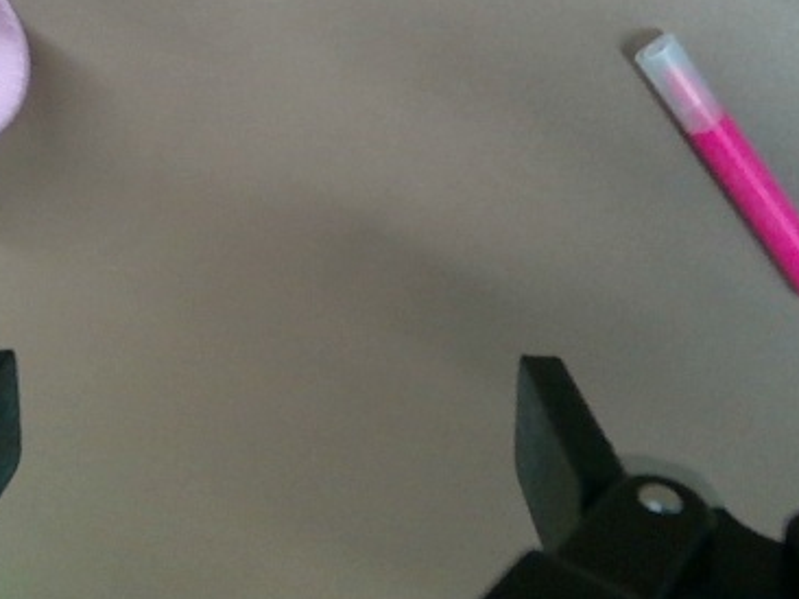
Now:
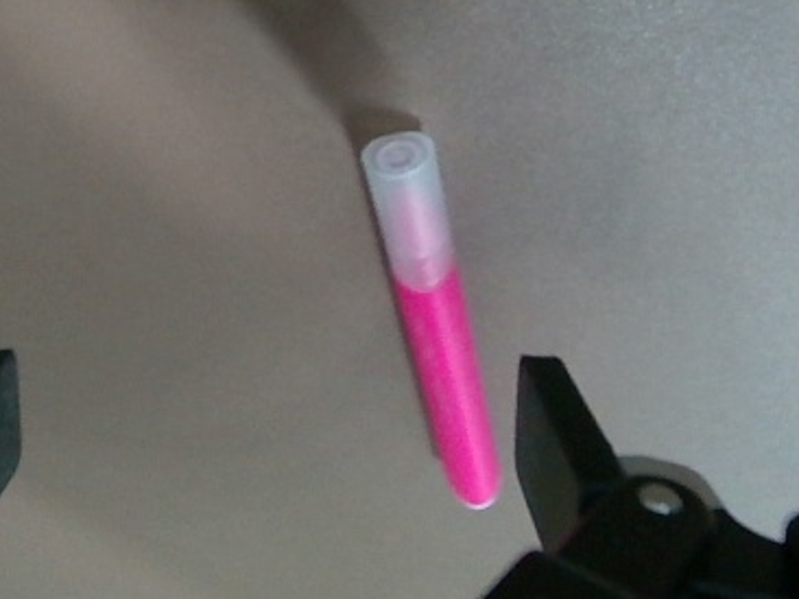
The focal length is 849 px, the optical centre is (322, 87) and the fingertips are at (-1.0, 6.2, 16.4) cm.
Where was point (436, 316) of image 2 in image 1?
[726, 148]
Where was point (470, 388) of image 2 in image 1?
[777, 202]
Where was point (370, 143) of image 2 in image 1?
[637, 52]
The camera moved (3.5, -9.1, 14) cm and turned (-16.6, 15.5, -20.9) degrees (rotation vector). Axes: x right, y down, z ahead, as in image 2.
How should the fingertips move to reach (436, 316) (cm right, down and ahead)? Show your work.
Match in image 1: (726, 148)
Lens distortion: small
Corrected for the turn = (726, 148) rotated by (16.6, -15.5, 20.9) degrees = (474, -1)
Parallax in y = -1 - 316 = -317 px
Pixels from centre = -1 - 87 = -88 px
Depth = (focal length · move down - pixels from centre · move ahead) / parallax = (849 · (-9.1) - (-88) · 14) / (-317) = (-7725.9 - (-1232)) / (-317) = -6493.9 / (-317) = 20.5 cm
Right of the camera = (x - centre x) · depth / focal length = (436 - 322) · 20.5 / 849 = 2.8 cm
Down from the camera = (y - centre y) · depth / focal length = (316 - 87) · 20.5 / 849 = 5.5 cm
Offset = (right, down, depth) - fingertips = (2.8, 5.5, 20.5) - (-1.0, 6.2, 16.4) = (3.8, -0.7, 4.1) cm
Is that point where the fingertips would close? no
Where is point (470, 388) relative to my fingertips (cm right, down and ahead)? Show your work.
Match in image 1: (777, 202)
Lens distortion: small
Corrected for the turn = (777, 202) rotated by (16.6, -15.5, 20.9) degrees = (492, 59)
Parallax in y = 59 - 388 = -329 px
Pixels from centre = 59 - 87 = -28 px
Depth = (focal length · move down - pixels from centre · move ahead) / parallax = (849 · (-9.1) - (-28) · 14) / (-329) = (-7725.9 - (-392)) / (-329) = -7333.9 / (-329) = 22.3 cm
Right of the camera = (x - centre x) · depth / focal length = (470 - 322) · 22.3 / 849 = 3.9 cm
Down from the camera = (y - centre y) · depth / focal length = (388 - 87) · 22.3 / 849 = 7.9 cm
Offset = (right, down, depth) - fingertips = (3.9, 7.9, 22.3) - (-1.0, 6.2, 16.4) = (4.9, 1.7, 5.9) cm
Is that point where the fingertips would close? no
